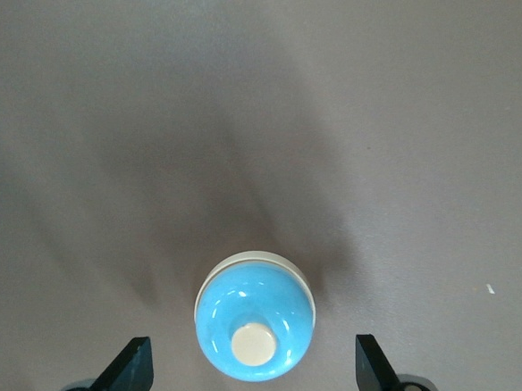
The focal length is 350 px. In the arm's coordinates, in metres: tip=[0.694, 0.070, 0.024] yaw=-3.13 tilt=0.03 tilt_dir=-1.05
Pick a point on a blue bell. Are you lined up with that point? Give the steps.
Blue bell: at (255, 316)
Going straight down, the gripper lands at: (253, 341)
Gap right in the picture ≈ 0.002 m
Gap up in the picture ≈ 0.016 m
Picture right, in the arm's axes = (cos(yaw), sin(yaw)) = (cos(-3.13), sin(-3.13)) = (-1.000, -0.012)
Picture up, in the arm's axes = (-sin(yaw), cos(yaw)) = (0.012, -1.000)
Move = gap right × picture right + gap up × picture up = 0.002 × (-1.000, -0.012) + 0.016 × (0.012, -1.000) = (-0.002, -0.016) m
Goal = tip + move = (0.694, 0.070) + (-0.002, -0.016) = (0.692, 0.054) m
Distance to move = √((-0.002)² + (-0.016)²) = 0.016 m
Lined up (within 0.02 m)? 0.016 < 0.02, so yes
